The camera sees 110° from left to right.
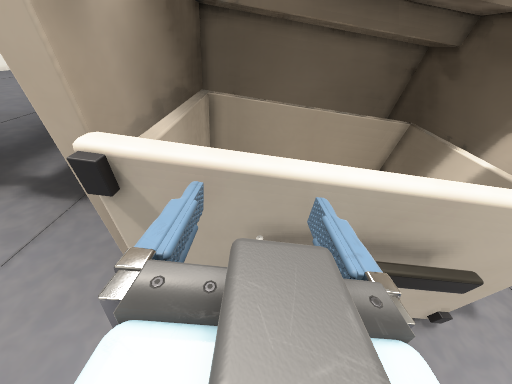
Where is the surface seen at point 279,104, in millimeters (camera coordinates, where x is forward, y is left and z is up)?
(566, -74, 275)

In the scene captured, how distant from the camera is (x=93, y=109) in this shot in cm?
25.5

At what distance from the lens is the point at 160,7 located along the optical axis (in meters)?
0.38

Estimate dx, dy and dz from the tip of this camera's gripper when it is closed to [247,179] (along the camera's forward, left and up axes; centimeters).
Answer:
(5.5, 1.2, 2.5)

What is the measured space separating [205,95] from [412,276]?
1.977 feet

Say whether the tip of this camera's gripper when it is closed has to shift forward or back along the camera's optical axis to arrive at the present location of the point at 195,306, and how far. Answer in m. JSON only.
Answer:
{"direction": "back", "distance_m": 0.102}

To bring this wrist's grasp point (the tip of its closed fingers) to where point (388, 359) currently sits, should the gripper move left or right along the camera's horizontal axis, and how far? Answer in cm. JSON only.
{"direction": "right", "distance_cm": 3.5}

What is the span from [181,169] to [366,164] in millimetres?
709

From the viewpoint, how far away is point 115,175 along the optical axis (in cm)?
21.4

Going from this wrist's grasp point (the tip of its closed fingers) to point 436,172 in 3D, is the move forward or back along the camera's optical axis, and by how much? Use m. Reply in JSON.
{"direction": "forward", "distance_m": 0.334}

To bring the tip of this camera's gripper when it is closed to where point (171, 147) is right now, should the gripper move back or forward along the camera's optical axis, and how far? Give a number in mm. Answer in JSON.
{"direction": "forward", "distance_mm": 50}

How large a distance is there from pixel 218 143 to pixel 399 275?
0.60 meters

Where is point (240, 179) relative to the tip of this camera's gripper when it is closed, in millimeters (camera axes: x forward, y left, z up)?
(55, 21, 25)

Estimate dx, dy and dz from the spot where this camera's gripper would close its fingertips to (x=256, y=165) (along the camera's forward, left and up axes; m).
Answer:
(0.049, 0.002, 0.040)

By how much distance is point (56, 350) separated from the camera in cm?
37.5

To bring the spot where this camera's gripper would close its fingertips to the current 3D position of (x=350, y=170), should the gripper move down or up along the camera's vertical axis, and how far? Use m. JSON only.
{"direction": "up", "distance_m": 0.037}

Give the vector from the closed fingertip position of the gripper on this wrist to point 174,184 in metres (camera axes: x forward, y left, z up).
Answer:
(0.063, 0.102, 0.019)

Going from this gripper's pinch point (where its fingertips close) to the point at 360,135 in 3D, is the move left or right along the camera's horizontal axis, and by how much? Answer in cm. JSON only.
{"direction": "right", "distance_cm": 35.8}

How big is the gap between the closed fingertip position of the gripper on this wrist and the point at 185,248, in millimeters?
69

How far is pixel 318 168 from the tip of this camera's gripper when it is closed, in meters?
0.10
